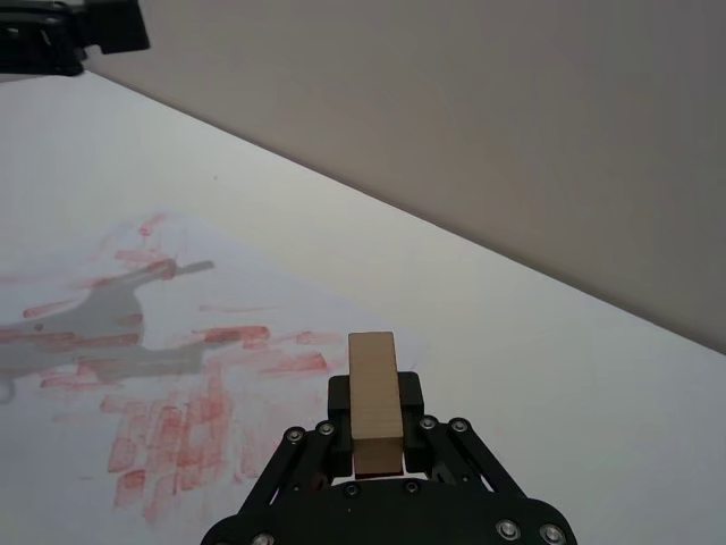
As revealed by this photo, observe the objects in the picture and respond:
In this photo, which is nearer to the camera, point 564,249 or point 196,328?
point 196,328

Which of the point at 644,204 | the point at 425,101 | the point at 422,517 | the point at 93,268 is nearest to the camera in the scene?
the point at 422,517

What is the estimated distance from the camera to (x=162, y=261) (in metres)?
0.373

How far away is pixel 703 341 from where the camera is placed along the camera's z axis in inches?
13.02

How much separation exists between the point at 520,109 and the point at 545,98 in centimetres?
2.1

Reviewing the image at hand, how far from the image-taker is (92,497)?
222 millimetres

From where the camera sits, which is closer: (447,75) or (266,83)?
(447,75)

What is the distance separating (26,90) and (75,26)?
637 mm

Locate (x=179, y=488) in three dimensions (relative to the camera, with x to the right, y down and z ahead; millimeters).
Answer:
(-93, 112, 229)

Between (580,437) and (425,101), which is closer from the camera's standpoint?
(580,437)

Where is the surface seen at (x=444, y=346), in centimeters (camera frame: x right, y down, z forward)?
(6.1, 5.3, 32.1)

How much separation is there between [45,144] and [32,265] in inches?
9.47

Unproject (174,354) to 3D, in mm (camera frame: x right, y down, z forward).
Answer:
(-124, 55, 299)

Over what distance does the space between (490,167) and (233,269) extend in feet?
0.770

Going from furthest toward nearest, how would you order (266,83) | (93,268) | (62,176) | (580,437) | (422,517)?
(266,83) → (62,176) → (93,268) → (580,437) → (422,517)

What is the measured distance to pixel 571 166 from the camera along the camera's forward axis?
33.5cm

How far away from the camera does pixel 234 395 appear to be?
277mm

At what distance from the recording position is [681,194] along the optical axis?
29.5 cm

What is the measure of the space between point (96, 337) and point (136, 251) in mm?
100

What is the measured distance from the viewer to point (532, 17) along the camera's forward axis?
0.993 ft

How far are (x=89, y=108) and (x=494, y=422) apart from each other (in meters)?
0.652

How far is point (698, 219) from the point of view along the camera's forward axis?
29.6 centimetres

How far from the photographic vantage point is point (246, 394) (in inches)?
10.98
